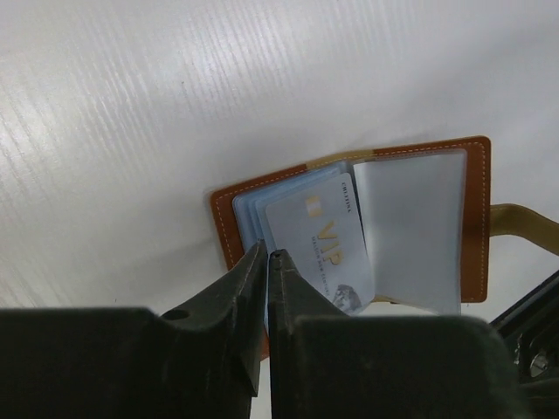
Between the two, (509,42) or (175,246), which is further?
(509,42)

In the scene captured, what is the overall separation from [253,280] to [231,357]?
0.132 feet

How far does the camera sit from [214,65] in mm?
160

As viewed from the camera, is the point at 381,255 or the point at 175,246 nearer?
the point at 175,246

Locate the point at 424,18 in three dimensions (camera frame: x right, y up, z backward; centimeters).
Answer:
(8.7, 11.9, -20.6)

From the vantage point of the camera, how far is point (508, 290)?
1.017 feet

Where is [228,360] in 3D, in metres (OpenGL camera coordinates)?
(-0.011, -0.030, -0.070)

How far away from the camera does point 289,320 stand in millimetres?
72

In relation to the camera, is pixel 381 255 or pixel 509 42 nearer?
pixel 381 255

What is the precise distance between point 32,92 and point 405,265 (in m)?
0.198

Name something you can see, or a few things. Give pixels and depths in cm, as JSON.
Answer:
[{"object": "pale silver-blue credit card", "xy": [319, 240], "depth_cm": 19.1}]

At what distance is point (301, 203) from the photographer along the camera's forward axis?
0.183 meters

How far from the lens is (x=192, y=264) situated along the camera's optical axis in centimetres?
17.5

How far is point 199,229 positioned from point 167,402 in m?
0.133

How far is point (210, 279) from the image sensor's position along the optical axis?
18.1cm

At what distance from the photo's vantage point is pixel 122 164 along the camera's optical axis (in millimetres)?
152

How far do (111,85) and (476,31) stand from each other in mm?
228

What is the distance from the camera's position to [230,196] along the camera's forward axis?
0.172 metres
